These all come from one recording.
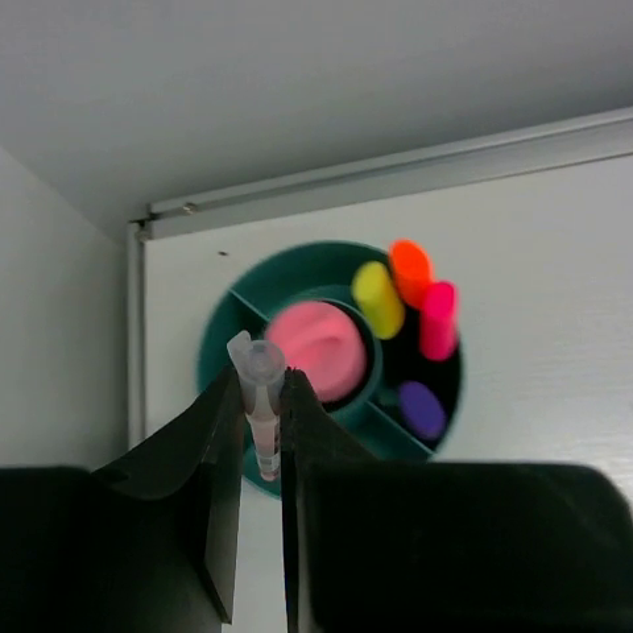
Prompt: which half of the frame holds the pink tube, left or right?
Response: right

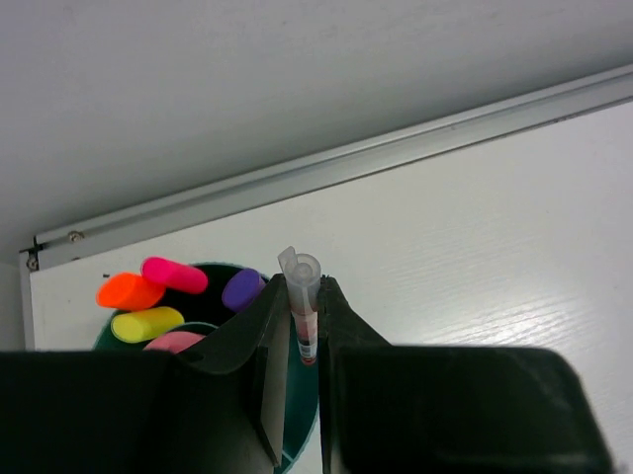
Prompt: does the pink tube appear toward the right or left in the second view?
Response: left

